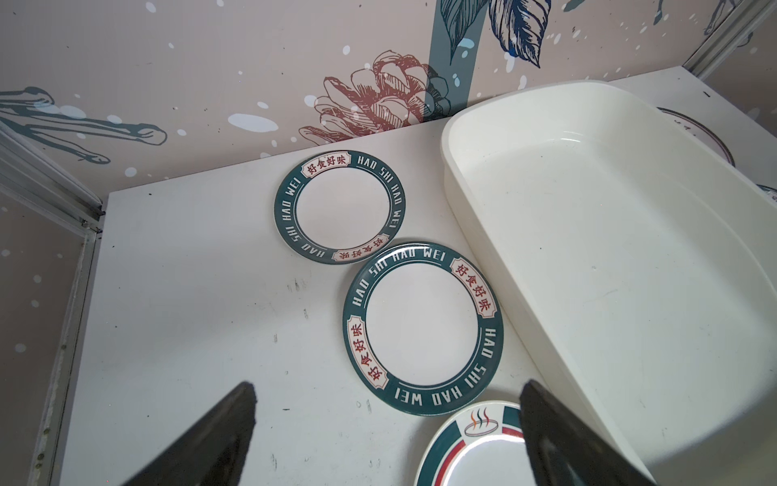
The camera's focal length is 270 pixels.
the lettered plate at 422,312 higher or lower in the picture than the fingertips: higher
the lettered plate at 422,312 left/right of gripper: right
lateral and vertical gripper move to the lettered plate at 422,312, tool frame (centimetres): right 4 and down 13
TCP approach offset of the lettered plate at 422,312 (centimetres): 19
